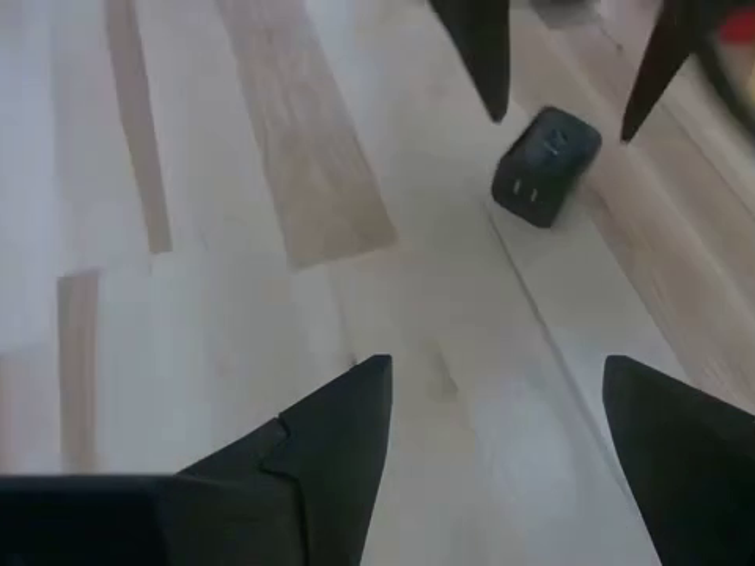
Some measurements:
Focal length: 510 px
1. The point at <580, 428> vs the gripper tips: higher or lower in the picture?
In the picture, the point at <580, 428> appears lower than the gripper tips.
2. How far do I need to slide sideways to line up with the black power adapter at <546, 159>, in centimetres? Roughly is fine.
3 cm to the right, roughly.
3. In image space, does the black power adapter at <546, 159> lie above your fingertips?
Yes.
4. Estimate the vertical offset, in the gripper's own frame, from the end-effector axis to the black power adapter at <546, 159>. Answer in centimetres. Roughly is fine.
Shift 3 cm up.
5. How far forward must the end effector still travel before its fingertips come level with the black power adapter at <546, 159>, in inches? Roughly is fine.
5 in from the fingertips.
